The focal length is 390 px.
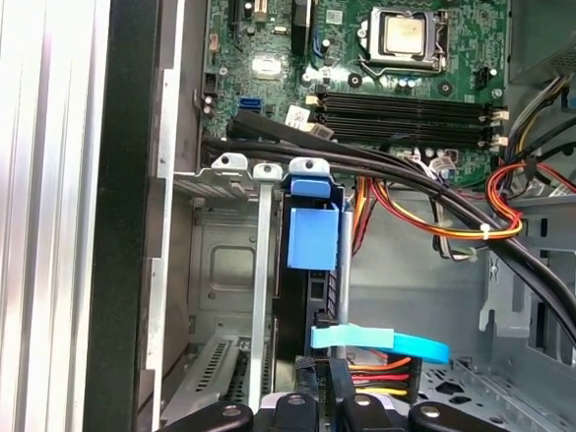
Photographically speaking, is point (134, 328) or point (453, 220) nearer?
point (134, 328)

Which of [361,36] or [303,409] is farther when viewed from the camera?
[361,36]

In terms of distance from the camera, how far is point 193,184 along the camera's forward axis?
218 millimetres

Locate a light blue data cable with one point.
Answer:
(383,341)

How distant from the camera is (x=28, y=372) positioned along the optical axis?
32.1 cm

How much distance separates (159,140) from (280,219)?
0.198 feet

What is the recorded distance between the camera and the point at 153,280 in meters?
0.156

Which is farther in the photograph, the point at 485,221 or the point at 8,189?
the point at 8,189

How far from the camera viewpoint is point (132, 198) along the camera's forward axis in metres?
0.150

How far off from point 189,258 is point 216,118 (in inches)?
4.47

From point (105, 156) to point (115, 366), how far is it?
80 mm

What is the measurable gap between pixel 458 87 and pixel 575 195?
0.134 metres

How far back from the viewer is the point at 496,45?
12.58 inches

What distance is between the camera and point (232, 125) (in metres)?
0.270

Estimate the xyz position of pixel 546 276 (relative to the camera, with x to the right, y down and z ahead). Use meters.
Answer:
(0.146, 0.034, 0.214)

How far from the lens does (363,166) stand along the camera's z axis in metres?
0.246

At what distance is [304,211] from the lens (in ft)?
0.550

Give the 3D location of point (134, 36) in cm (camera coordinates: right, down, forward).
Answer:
(-5.9, -6.9, 15.1)

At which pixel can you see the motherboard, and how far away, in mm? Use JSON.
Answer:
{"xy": [397, 69], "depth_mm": 314}

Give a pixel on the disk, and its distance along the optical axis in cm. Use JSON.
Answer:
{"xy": [314, 275], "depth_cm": 17.2}
